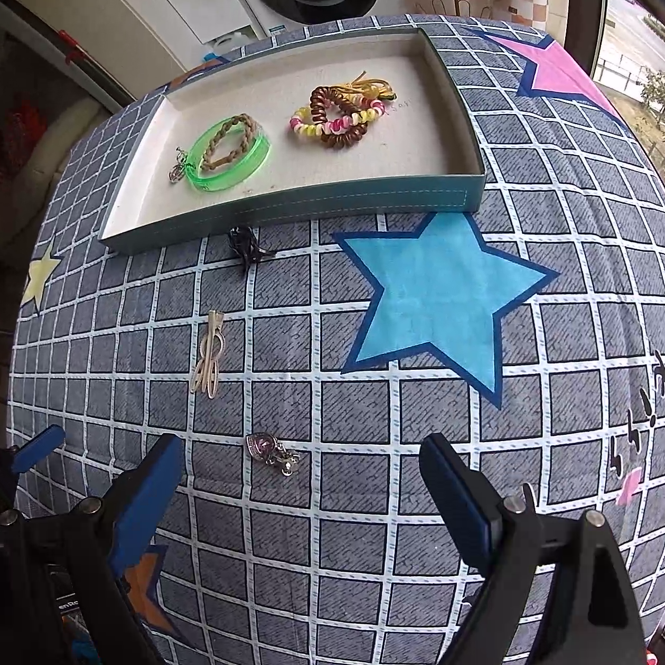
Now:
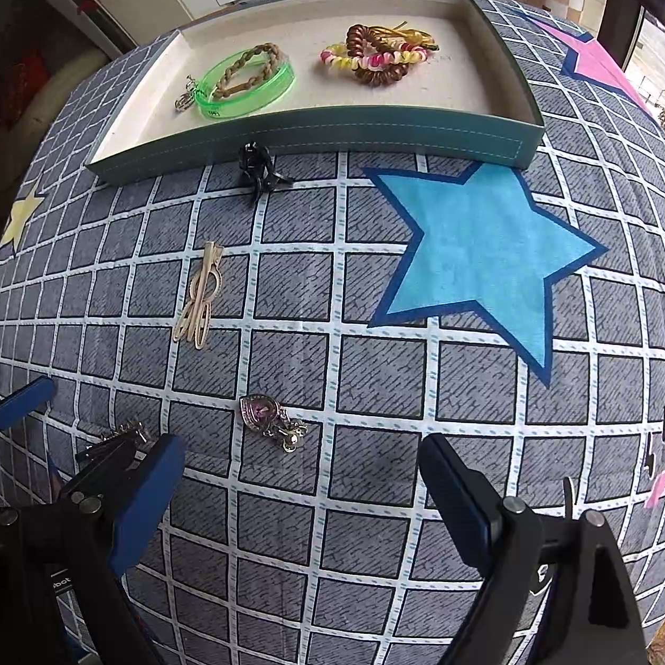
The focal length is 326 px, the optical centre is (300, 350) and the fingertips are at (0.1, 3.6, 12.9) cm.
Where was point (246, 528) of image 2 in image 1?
[258, 539]
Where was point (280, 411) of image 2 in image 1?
[278, 444]
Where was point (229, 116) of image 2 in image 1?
[217, 192]
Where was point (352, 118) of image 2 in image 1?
[315, 195]
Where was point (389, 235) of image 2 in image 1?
[355, 294]
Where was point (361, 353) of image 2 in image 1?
[337, 395]
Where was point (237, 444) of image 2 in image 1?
[247, 472]
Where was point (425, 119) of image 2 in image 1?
[377, 187]
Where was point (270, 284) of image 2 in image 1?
[263, 343]
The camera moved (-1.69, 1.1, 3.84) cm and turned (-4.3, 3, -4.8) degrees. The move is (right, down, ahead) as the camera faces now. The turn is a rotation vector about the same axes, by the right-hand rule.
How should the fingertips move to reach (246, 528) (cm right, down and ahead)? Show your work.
Same point in image 1: (258, 539)
Lens distortion: too large to triangulate
Estimated depth ≈ 14.2 cm
Right of the camera ≈ -2.7 cm
Down from the camera ≈ 8.8 cm
Offset = (right, down, depth) - fingertips = (-2.7, 8.8, 14.2) - (0.1, 3.6, 12.9) = (-2.8, 5.2, 1.3) cm
Between the fingers? no
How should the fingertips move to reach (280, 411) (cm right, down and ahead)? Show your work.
Same point in image 1: (278, 444)
Lens distortion: small
Without the rotation = (278, 444) rotated by (4.3, -3, 4.8) degrees = (255, 416)
Shift in x = 255 - 280 = -25 px
Pixels from centre = 255 - 300 = -45 px
Depth = (focal length × move right - pixels from centre × move ahead) / shift = (326 × (-1.69) - (-45) × 3.84) / (-25) = (-550.94 - (-172.8)) / (-25) = -378.14 / (-25) = 15.1 cm
Right of the camera = (x - centre x) × depth / focal length = (280 - 300) × 15.1 / 326 = -0.9 cm
Down from the camera = (y - centre y) × depth / focal length = (411 - 350) × 15.1 / 326 = 2.8 cm
Offset = (right, down, depth) - fingertips = (-0.9, 2.8, 15.1) - (0.1, 3.6, 12.9) = (-1.0, -0.8, 2.2) cm
Between the fingers? no
